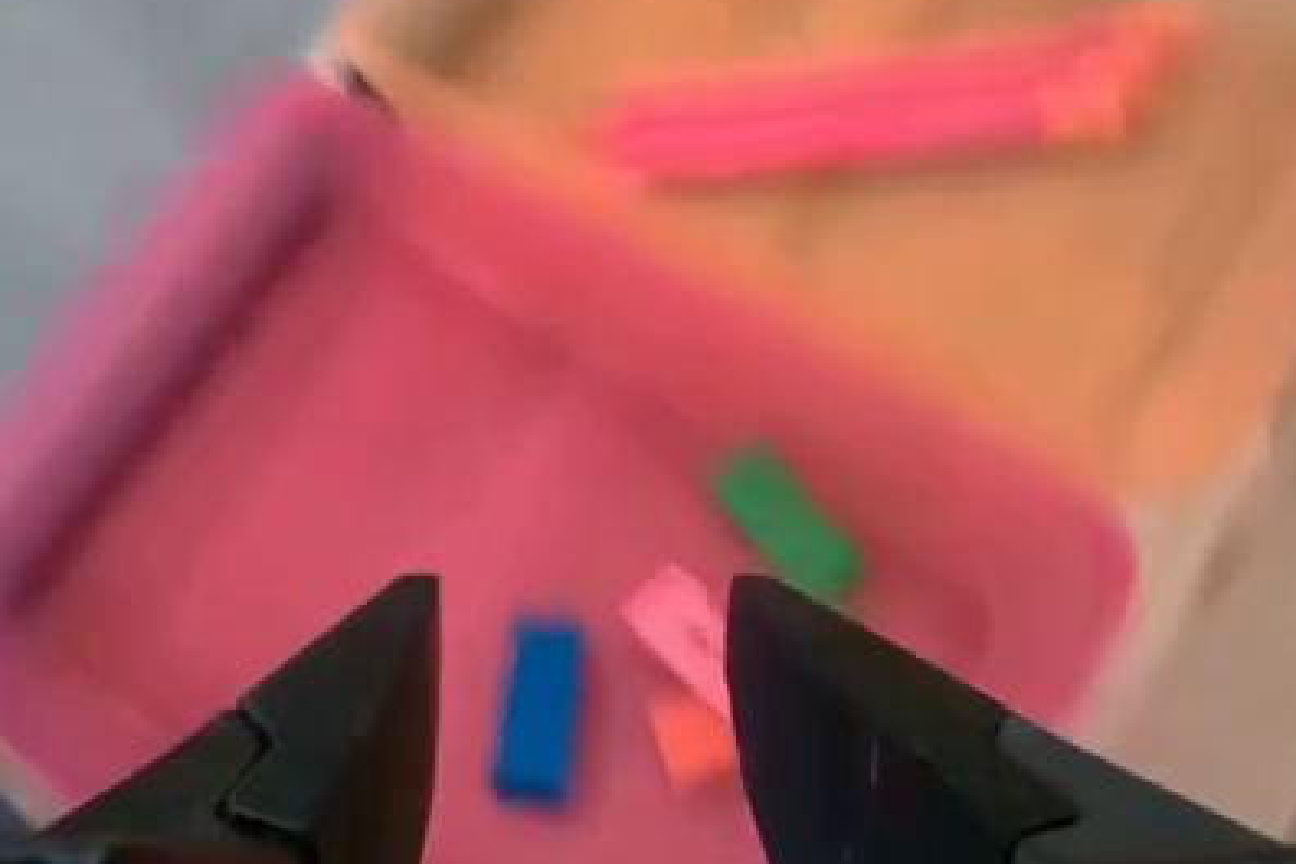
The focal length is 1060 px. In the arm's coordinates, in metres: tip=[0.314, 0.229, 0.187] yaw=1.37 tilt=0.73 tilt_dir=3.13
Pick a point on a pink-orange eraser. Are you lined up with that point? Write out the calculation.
Pink-orange eraser: at (698, 744)
Spot straight below the gripper: (665, 765)
Offset right in the picture ≈ 0.009 m
Offset up in the picture ≈ 0.005 m
Picture right, in the arm's axes = (cos(yaw), sin(yaw)) = (cos(1.37), sin(1.37)) = (0.199, 0.980)
Picture up, in the arm's axes = (-sin(yaw), cos(yaw)) = (-0.980, 0.199)
Move = offset right × picture right + offset up × picture up = 0.009 × (0.199, 0.980) + 0.005 × (-0.980, 0.199) = (-0.003, 0.010) m
New position = tip + move = (0.314, 0.229) + (-0.003, 0.010) = (0.311, 0.239) m
Distance to move = √((-0.003)² + 0.010²) = 0.010 m
Lined up (within 0.02 m)? 0.010 < 0.02, so yes
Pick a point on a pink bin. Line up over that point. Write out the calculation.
Pink bin: at (384, 381)
Spot straight below the gripper: (665, 765)
Offset right in the picture ≈ -0.081 m
Offset up in the picture ≈ 0.117 m
Picture right, in the arm's axes = (cos(yaw), sin(yaw)) = (cos(1.37), sin(1.37)) = (0.199, 0.980)
Picture up, in the arm's axes = (-sin(yaw), cos(yaw)) = (-0.980, 0.199)
Move = offset right × picture right + offset up × picture up = -0.081 × (0.199, 0.980) + 0.117 × (-0.980, 0.199) = (-0.131, -0.056) m
New position = tip + move = (0.314, 0.229) + (-0.131, -0.056) = (0.183, 0.173) m
Distance to move = √((-0.131)² + (-0.056)²) = 0.142 m
Lined up to begin with (within 0.02 m)? 0.142 ≥ 0.02, so no
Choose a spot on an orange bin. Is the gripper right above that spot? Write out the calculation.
Orange bin: at (1091, 289)
Spot straight below the gripper: (665, 765)
Offset right in the picture ≈ 0.130 m
Offset up in the picture ≈ 0.130 m
Picture right, in the arm's axes = (cos(yaw), sin(yaw)) = (cos(1.37), sin(1.37)) = (0.199, 0.980)
Picture up, in the arm's axes = (-sin(yaw), cos(yaw)) = (-0.980, 0.199)
Move = offset right × picture right + offset up × picture up = 0.130 × (0.199, 0.980) + 0.130 × (-0.980, 0.199) = (-0.102, 0.153) m
New position = tip + move = (0.314, 0.229) + (-0.102, 0.153) = (0.212, 0.382) m
Distance to move = √((-0.102)² + 0.153²) = 0.184 m
Lined up (within 0.02 m)? 0.184 ≥ 0.02, so no
